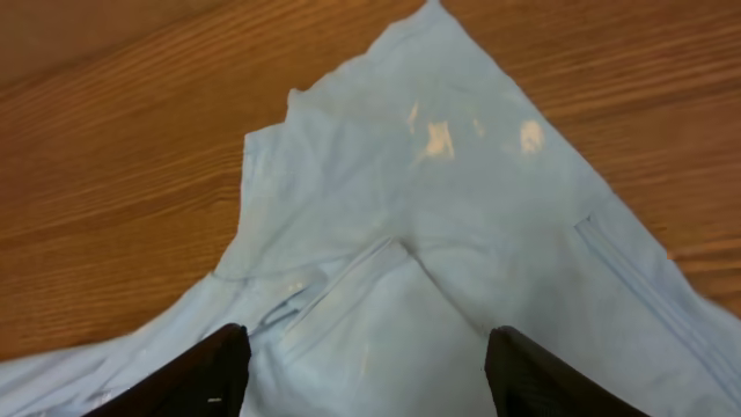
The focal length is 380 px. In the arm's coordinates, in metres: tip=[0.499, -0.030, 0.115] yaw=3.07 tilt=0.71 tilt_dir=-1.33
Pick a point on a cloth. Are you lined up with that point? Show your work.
Cloth: at (427, 255)
Going straight down, the gripper lands at: (423, 321)
Offset right in the picture ≈ 0.003 m
Offset up in the picture ≈ 0.036 m
Picture right, in the arm's axes = (cos(yaw), sin(yaw)) = (cos(3.07), sin(3.07)) = (-0.997, 0.072)
Picture up, in the arm's axes = (-sin(yaw), cos(yaw)) = (-0.072, -0.997)
Move = offset right · picture right + offset up · picture up = 0.003 · (-0.997, 0.072) + 0.036 · (-0.072, -0.997) = (-0.006, -0.036) m
New position = tip + move = (0.499, -0.030) + (-0.006, -0.036) = (0.493, -0.066) m
Distance to move = √((-0.006)² + (-0.036)²) = 0.036 m
Lined up (within 0.02 m)? 0.036 ≥ 0.02, so no
